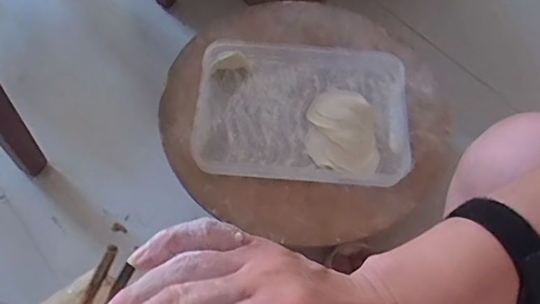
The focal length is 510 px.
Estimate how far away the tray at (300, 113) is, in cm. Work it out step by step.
Edge pixels: (195, 106), (408, 121)
Physical size ≈ 29.3 cm
Apparent size = √((408 − 195)² + (121 − 106)²) = 214 px
Distance from the camera = focal length × physical size / apparent size = 510 × 29.3 / 214 = 69.8 cm
